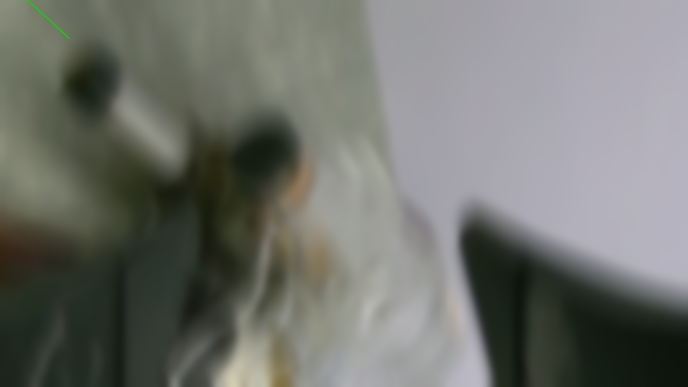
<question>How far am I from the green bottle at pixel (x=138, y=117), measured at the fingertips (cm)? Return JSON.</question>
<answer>{"answer_cm": 13.8}</answer>
